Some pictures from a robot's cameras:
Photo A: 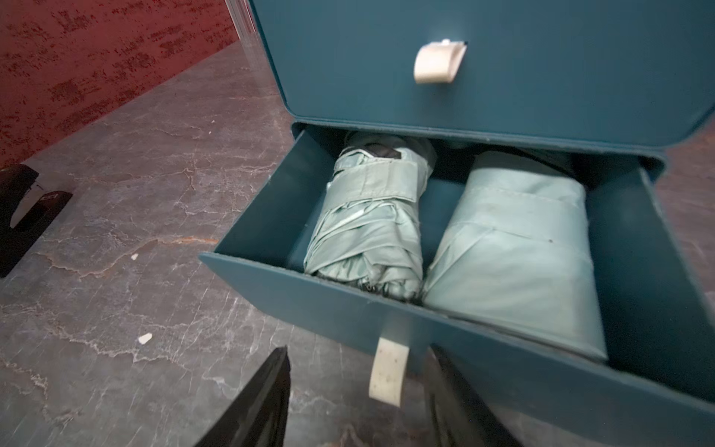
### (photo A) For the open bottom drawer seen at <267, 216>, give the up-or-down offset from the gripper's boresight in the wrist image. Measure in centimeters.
1.8 centimetres up.

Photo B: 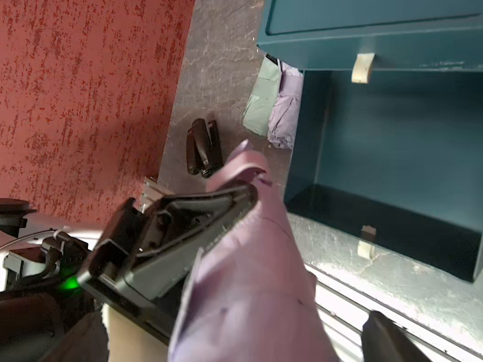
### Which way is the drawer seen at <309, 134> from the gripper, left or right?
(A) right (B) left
A

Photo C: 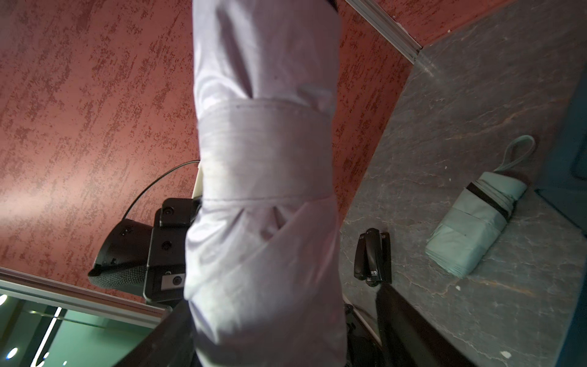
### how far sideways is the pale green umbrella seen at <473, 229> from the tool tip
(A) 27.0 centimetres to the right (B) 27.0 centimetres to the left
A

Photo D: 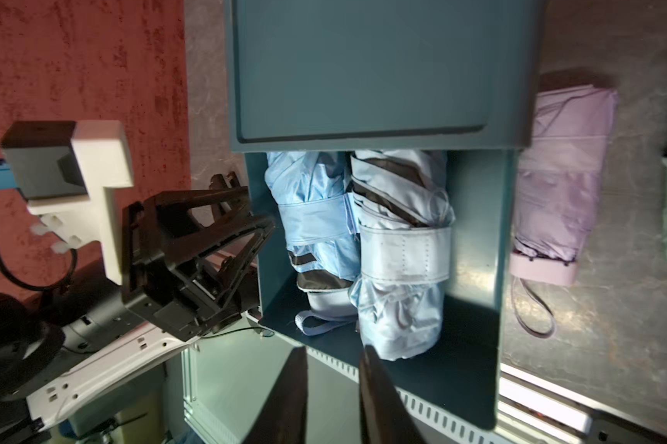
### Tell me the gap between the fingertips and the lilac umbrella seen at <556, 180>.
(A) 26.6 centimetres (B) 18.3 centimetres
A

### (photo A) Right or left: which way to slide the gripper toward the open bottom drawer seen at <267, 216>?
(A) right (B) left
B

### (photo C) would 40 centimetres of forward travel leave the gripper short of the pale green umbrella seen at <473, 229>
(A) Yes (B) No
B

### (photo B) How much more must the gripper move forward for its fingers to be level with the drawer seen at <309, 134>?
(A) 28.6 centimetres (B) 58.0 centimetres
A

